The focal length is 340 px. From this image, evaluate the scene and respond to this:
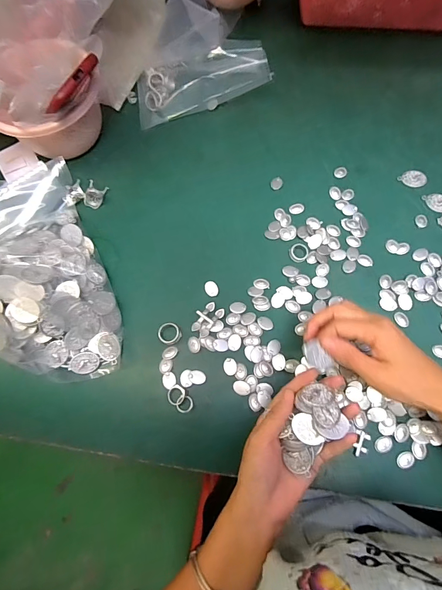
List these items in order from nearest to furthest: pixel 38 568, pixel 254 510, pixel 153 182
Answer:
pixel 254 510, pixel 153 182, pixel 38 568

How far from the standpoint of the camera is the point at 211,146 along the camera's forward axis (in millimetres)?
487

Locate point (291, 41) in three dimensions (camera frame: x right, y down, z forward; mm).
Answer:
(111, -400, 533)

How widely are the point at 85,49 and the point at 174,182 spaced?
0.625 ft

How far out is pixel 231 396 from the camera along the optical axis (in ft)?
1.250

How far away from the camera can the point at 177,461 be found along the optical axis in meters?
0.362

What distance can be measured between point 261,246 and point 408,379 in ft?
0.753

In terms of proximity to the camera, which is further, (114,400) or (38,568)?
(38,568)

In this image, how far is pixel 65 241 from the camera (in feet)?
1.405

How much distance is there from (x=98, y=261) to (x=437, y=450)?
443 mm

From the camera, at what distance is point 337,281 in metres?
0.414

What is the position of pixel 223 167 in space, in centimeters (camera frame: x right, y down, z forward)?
(0.3, -18.0, 47.7)

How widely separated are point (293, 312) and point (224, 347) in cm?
9.3

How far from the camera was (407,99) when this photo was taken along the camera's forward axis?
499mm

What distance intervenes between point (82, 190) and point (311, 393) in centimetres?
39.2

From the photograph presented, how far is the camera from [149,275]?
0.435 metres

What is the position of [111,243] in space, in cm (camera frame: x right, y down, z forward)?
(-14.5, -6.8, 44.9)

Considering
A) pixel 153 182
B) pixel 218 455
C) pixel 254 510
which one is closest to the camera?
pixel 254 510

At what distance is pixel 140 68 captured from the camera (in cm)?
51.8

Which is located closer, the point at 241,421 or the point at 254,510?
the point at 254,510

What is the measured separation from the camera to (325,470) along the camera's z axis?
0.355 metres

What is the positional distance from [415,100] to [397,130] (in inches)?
2.58

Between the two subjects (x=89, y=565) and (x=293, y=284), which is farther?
(x=89, y=565)
